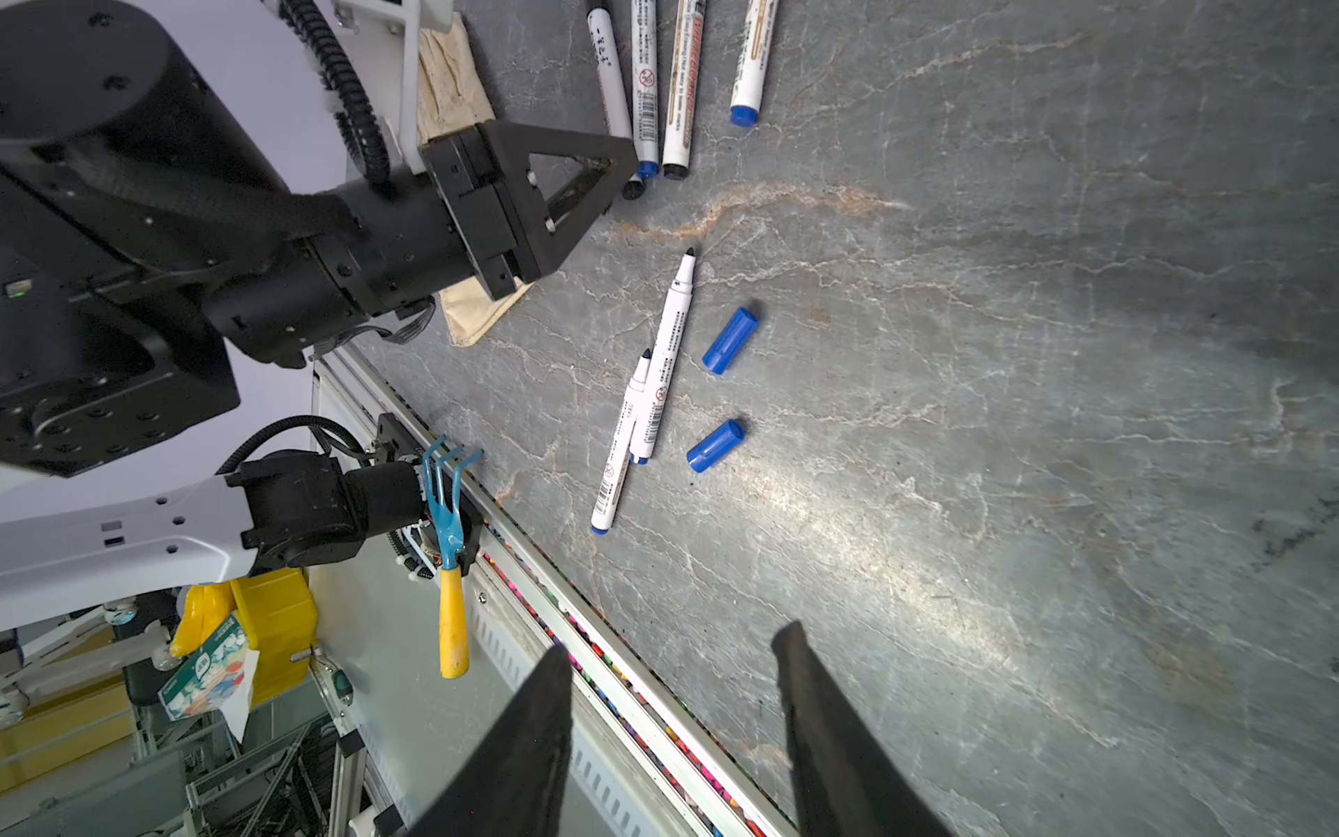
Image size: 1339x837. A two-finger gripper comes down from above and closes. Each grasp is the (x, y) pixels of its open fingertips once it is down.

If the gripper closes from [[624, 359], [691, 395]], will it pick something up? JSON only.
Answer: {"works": true}

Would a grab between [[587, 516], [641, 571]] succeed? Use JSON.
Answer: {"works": false, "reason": "off_balance"}

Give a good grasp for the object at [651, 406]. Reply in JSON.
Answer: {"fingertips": [[621, 391], [676, 426]]}

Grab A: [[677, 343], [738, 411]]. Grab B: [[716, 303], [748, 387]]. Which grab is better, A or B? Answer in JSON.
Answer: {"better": "B", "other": "slips"}

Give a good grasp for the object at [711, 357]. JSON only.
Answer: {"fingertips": [[713, 319], [757, 365]]}

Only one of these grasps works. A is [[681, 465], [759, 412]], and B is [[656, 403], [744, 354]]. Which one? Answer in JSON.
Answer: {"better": "A", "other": "misses"}

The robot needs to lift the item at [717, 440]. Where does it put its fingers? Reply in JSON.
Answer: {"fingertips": [[703, 418], [736, 473]]}

